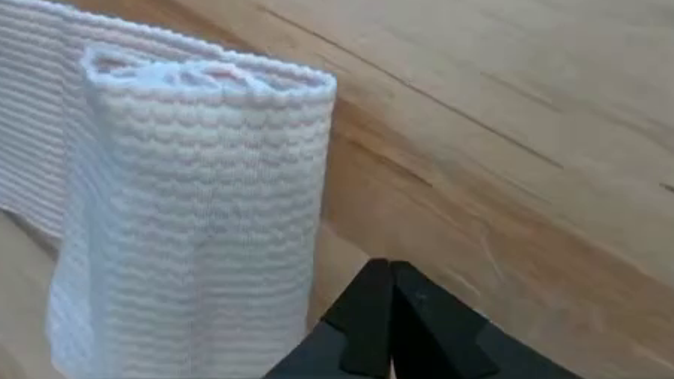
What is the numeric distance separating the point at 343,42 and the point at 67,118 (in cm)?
9.5

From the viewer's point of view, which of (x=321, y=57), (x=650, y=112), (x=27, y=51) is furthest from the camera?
(x=27, y=51)

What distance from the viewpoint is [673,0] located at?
3.02 inches

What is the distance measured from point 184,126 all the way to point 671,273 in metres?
0.10

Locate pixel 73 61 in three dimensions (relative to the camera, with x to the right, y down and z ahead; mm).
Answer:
(-77, -37, 141)

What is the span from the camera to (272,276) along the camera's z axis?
11.8 centimetres

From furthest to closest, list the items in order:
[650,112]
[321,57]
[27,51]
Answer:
[27,51], [321,57], [650,112]

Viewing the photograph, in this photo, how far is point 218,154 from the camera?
0.347ft

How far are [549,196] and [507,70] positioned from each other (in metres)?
0.03

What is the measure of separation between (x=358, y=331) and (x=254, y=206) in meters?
0.05

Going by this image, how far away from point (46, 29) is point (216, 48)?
2.54 inches

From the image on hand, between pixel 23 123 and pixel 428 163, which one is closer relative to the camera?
pixel 428 163

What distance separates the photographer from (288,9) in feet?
0.36

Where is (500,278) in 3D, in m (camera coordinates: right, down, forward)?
(0.034, 0.018, 0.098)

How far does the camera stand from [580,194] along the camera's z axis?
0.291ft

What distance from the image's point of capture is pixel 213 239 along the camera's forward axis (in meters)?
0.11

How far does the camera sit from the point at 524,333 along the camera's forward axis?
3.88 inches

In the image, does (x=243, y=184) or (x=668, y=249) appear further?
(x=243, y=184)

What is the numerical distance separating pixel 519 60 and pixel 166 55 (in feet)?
0.28

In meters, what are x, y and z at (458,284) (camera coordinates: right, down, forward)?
(0.026, 0.020, 0.103)

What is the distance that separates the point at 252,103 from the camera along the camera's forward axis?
0.10 metres

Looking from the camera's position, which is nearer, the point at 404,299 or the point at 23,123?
the point at 404,299

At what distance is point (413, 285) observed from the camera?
90mm
